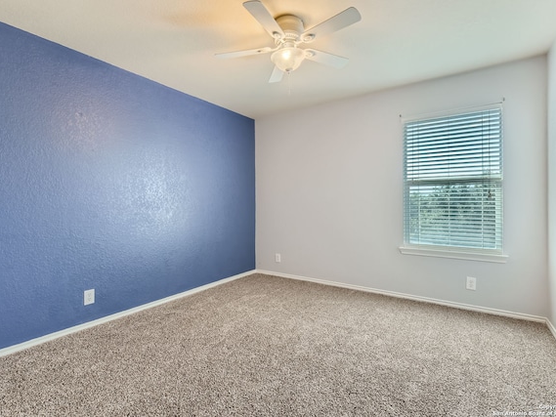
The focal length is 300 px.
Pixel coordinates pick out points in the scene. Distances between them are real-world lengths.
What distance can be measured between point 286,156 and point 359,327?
2.37 meters

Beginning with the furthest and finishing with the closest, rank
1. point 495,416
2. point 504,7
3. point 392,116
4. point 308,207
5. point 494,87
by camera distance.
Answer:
point 308,207, point 392,116, point 494,87, point 504,7, point 495,416

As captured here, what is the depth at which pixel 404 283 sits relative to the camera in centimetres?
324

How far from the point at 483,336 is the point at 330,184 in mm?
2097

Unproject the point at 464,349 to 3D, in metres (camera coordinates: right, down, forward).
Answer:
(1.32, 1.00, 2.13)

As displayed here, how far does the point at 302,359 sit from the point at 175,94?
2.88m

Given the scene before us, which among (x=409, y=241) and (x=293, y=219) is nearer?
(x=409, y=241)

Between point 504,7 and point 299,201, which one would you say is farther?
point 299,201

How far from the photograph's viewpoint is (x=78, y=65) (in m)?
2.40

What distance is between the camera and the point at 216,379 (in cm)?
173

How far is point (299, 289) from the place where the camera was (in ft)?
11.6

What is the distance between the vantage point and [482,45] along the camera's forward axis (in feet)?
7.76

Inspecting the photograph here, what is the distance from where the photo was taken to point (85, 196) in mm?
2466

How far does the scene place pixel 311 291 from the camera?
3.46 m

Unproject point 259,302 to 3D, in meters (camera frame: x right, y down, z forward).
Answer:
(-0.19, 0.98, 3.08)

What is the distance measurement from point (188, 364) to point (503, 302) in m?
2.77

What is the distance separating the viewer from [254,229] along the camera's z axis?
14.3ft

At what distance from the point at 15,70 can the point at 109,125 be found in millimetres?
712

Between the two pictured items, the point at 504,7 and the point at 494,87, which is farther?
the point at 494,87

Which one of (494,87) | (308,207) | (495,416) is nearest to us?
(495,416)

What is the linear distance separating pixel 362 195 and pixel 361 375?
2.09m

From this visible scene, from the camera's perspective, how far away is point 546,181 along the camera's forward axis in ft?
8.33

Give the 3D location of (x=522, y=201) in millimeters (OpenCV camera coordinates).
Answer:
(2137, -60, 2654)
